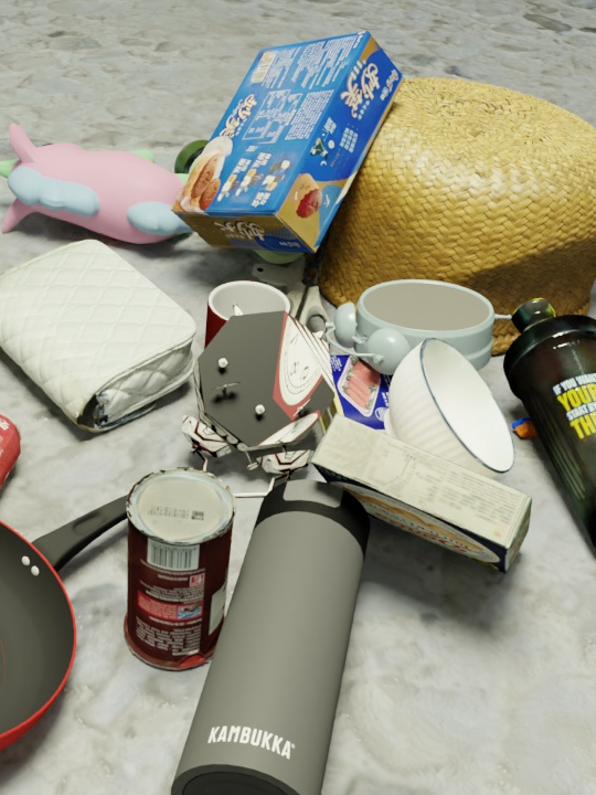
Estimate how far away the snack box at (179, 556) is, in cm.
66.6
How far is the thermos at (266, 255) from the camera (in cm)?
112.6
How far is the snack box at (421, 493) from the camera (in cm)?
73.3
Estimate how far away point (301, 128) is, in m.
0.945
